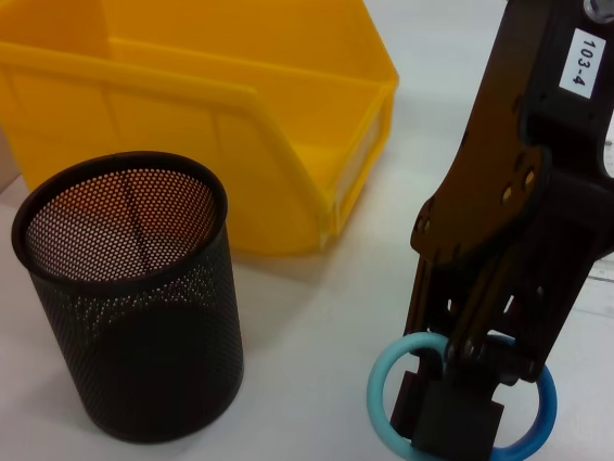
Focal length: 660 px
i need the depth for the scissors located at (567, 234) No scissors visible.
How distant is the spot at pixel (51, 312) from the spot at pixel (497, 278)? 169 millimetres.
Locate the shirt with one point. Not in this picture.
